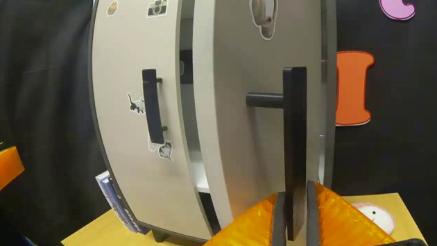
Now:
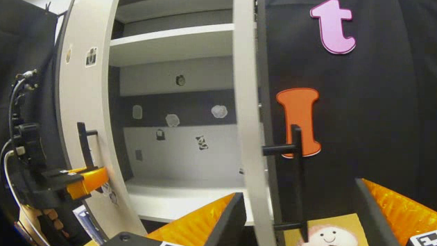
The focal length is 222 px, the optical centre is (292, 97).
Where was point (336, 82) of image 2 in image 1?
[392, 49]
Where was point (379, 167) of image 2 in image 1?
[426, 146]
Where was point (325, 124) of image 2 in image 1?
[378, 92]
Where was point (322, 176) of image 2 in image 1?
[368, 148]
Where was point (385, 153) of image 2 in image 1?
[434, 133]
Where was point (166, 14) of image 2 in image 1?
out of view
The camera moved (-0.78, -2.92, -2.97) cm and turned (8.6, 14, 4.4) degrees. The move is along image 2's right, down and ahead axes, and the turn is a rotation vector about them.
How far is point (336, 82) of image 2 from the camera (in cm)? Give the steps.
Match in image 1: (392, 49)
Lens distortion: too large to triangulate
Depth ~ 81.8 cm
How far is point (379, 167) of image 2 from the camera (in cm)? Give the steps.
Match in image 1: (426, 146)
Lens distortion: too large to triangulate
Depth ~ 83.9 cm
